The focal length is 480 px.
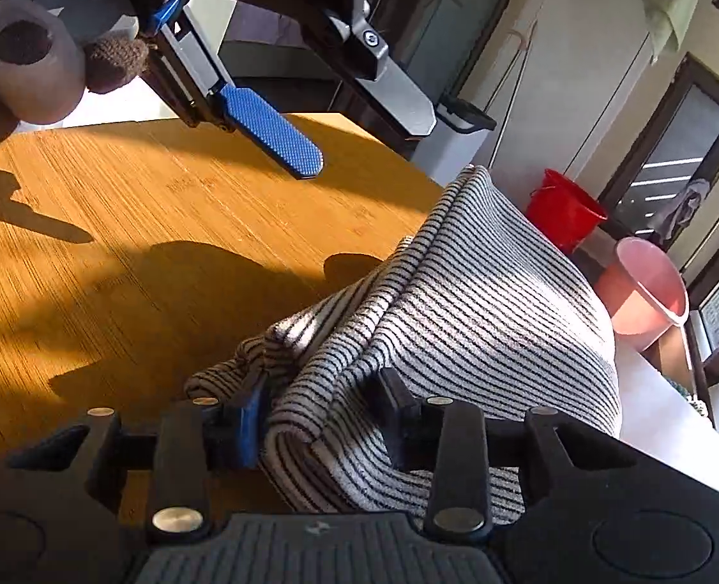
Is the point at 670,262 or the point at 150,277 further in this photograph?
the point at 670,262

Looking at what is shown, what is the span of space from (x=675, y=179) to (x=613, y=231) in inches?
16.54

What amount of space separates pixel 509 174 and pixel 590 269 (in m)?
0.592

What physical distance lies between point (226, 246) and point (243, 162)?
109 mm

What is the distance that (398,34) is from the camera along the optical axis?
132.5 centimetres

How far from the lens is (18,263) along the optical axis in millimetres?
190

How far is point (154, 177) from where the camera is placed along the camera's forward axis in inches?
11.22

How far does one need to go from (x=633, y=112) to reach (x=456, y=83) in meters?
0.871

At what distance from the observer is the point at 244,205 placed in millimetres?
306

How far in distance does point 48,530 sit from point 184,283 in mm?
196

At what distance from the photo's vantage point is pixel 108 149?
28.7cm

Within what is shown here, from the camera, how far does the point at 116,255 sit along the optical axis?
0.223 metres

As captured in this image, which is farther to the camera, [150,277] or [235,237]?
[235,237]

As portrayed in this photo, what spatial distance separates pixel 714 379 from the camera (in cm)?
133.1

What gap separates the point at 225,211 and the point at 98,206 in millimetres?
82

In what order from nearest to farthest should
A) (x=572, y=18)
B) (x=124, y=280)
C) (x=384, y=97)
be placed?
(x=384, y=97) → (x=124, y=280) → (x=572, y=18)

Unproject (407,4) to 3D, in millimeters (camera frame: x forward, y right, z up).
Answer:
(1264, 163, 882)

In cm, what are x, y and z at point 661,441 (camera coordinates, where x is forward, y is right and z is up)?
(33.6, 26.3, -13.2)

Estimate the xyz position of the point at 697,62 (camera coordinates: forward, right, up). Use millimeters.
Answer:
(1563, 1577, 1004)

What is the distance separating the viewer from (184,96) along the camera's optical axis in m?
0.184

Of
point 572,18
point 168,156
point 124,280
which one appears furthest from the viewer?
point 572,18

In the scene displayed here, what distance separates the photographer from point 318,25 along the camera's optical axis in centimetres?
12.1
